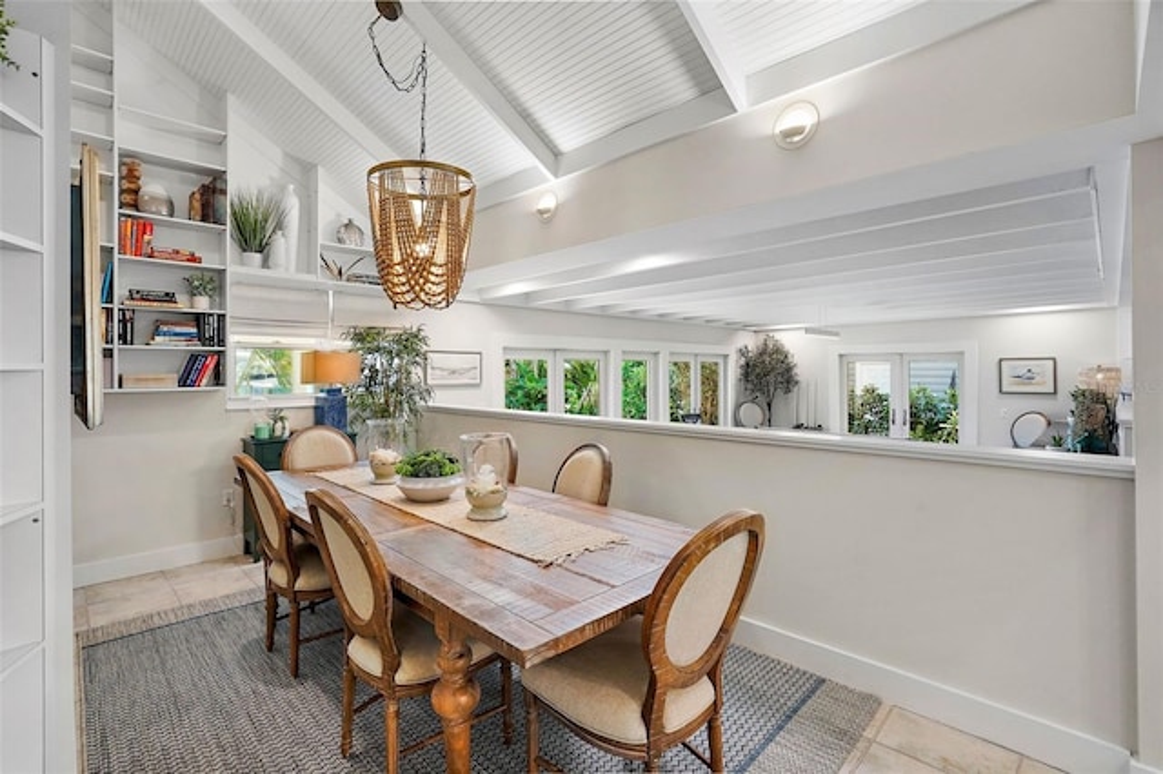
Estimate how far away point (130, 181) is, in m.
3.639
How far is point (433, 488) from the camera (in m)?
2.633
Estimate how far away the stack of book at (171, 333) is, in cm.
373.1
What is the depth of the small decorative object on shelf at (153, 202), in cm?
370.7
